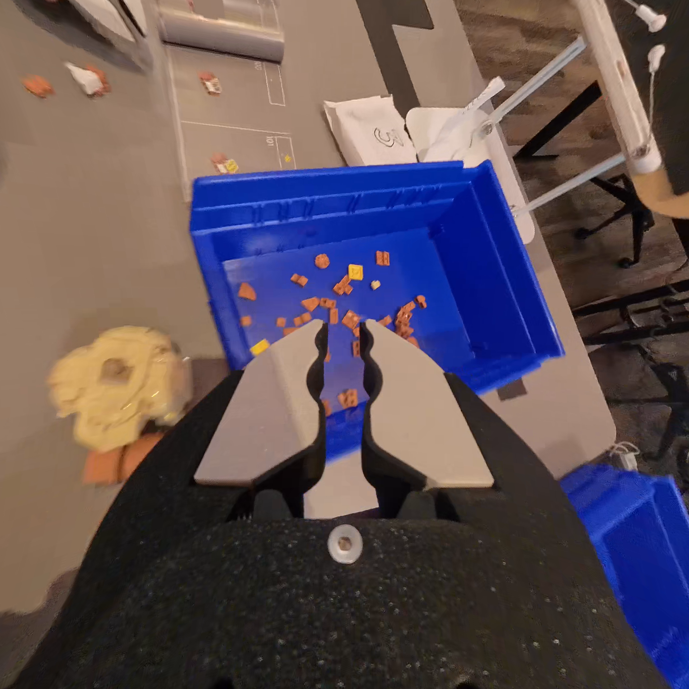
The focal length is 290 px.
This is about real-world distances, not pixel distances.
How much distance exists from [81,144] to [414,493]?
40.1 centimetres

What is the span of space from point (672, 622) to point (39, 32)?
942mm

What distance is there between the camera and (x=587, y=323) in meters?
1.721

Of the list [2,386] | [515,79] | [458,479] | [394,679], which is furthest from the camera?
[515,79]

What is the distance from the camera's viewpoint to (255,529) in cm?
5.1

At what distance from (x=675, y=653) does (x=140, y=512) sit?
1.964 ft

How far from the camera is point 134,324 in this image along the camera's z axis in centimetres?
26.1

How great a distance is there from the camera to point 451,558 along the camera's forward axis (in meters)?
0.048

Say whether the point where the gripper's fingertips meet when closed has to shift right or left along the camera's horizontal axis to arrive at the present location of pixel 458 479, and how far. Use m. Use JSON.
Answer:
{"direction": "right", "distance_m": 0.026}

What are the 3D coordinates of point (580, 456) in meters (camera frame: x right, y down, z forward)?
(0.327, 0.155, 0.401)

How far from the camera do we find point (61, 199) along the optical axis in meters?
0.259

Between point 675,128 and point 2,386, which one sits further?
point 675,128

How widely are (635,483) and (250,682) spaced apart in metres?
0.465

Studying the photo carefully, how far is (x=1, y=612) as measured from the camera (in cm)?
20.6

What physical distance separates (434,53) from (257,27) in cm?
28.9

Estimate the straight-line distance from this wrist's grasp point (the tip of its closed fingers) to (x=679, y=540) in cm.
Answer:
48.0

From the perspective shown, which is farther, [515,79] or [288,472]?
[515,79]

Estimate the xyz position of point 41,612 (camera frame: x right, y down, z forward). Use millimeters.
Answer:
(-222, 196, 212)

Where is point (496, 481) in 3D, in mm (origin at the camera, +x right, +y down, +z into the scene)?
(34, 30, 64)

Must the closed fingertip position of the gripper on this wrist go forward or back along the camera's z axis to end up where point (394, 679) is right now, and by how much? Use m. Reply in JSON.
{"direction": "back", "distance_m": 0.107}

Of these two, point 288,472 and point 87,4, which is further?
point 87,4

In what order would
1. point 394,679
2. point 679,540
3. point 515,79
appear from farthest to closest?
point 515,79 > point 679,540 > point 394,679

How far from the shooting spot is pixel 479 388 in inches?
9.60

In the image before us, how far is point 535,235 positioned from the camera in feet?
1.471

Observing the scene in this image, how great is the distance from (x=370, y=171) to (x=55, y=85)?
312 mm

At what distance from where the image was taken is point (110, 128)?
11.10 inches

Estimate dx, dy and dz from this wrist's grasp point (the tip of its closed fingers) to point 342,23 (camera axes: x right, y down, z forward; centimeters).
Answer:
(-0.2, -43.0, 25.3)
